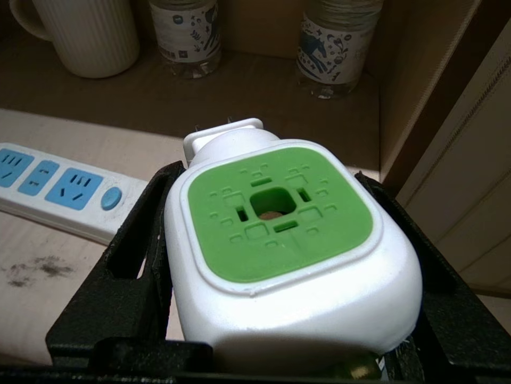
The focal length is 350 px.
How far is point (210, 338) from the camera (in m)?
0.063
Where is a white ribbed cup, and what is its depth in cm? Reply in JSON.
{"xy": [90, 30], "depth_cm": 33.5}
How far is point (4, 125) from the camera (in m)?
0.350
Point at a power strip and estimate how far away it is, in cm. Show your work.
Position in the image: (73, 196)
Endpoints: (41, 223), (60, 157)
Span in the image = sqrt((60 - 41)^2 + (223 - 157)^2) = 69 px
Real span ≈ 5.5 cm
Depth = focal length * real span / span in the image = 350 * 5.5 / 69 = 27.9 cm
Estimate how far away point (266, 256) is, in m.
0.069
